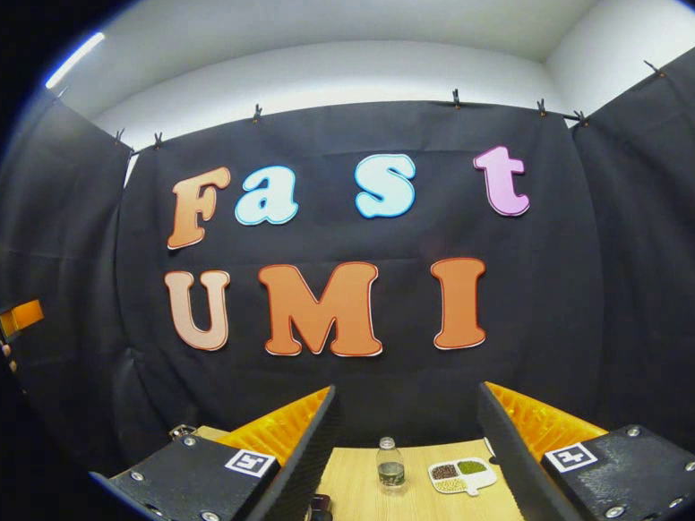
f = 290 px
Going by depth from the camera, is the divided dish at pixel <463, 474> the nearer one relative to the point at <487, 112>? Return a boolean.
true
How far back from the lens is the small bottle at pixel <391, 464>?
43.4cm
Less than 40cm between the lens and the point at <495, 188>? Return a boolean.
false
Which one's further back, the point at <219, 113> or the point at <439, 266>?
the point at <219, 113>
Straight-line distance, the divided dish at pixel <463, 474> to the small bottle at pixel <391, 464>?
22.2cm
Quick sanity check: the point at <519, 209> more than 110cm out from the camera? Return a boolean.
false
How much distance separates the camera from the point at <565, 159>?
84.0cm
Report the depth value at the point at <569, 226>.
78.5cm
